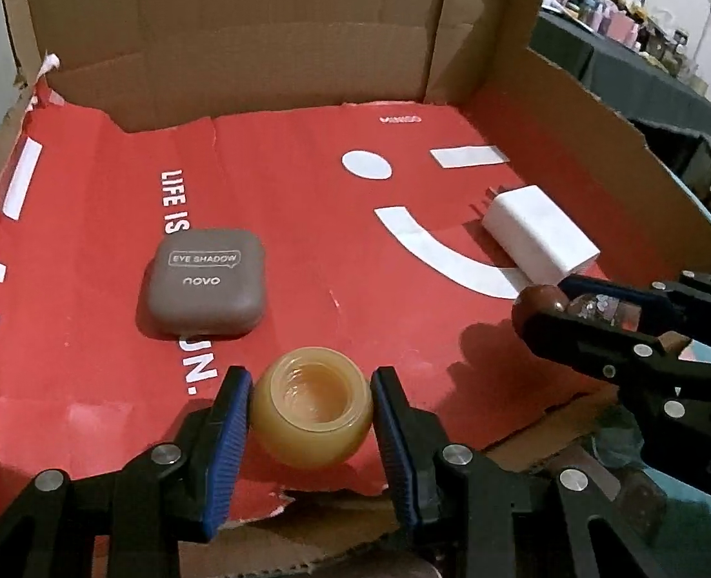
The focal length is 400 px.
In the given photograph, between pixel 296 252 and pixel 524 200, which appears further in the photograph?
pixel 524 200

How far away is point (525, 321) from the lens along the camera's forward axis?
0.148 metres

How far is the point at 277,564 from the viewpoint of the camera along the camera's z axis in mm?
79

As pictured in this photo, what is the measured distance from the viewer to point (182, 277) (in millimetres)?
148

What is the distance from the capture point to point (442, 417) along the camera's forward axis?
15.0cm

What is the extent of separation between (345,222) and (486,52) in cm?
22.3

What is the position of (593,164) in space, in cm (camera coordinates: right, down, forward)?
(17.5, -8.7, 24.2)

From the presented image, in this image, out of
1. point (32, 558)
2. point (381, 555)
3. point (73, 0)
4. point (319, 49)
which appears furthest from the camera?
point (319, 49)

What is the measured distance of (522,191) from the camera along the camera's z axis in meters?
0.214

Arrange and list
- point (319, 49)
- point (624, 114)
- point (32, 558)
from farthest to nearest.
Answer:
1. point (624, 114)
2. point (319, 49)
3. point (32, 558)

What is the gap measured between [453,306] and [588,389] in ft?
0.256

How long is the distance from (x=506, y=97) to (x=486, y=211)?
14.2cm

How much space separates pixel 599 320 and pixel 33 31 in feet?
1.063

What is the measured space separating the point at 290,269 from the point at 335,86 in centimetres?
17.0

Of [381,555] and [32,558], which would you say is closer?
[32,558]

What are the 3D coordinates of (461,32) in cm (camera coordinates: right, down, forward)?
(9.1, -20.3, 26.4)

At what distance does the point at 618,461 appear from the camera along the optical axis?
0.495ft

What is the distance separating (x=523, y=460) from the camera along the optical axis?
0.110 m

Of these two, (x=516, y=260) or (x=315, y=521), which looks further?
(x=516, y=260)

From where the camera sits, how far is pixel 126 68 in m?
0.195

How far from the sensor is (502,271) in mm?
206

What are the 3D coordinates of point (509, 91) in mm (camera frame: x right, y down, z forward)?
(138, -167, 296)

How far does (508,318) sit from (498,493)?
0.130m
